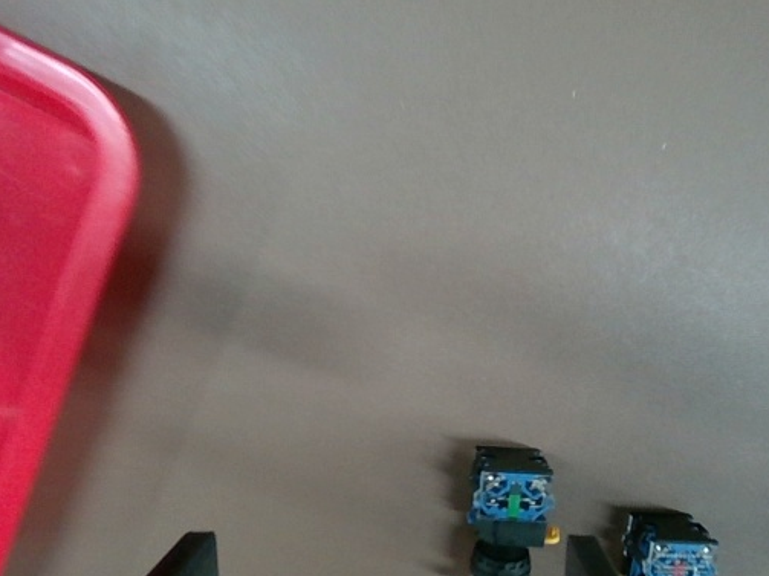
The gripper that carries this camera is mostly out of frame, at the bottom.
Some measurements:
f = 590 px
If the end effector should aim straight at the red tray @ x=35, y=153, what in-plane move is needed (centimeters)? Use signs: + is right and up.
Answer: (-15.5, 13.6)
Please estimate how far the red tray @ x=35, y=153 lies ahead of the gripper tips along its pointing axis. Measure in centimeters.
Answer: 9.3
